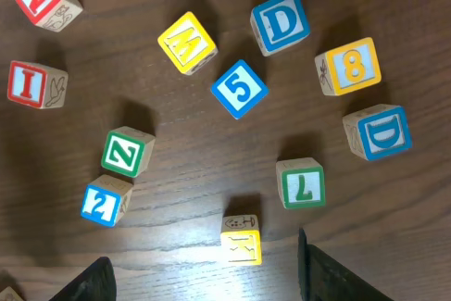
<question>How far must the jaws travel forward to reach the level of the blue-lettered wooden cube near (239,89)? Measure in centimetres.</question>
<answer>Roughly 13.8 cm ahead of the tips.</answer>
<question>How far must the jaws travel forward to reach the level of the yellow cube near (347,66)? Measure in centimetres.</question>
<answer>Roughly 13.2 cm ahead of the tips.</answer>
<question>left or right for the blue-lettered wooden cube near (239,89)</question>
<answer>Right, no doubt.</answer>
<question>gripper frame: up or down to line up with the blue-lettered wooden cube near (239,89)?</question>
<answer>It's up.</answer>
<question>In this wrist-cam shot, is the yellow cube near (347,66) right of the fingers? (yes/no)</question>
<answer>yes</answer>
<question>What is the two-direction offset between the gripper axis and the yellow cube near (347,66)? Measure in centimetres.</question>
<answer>Shift 9.6 cm to the right and 4.9 cm up.</answer>
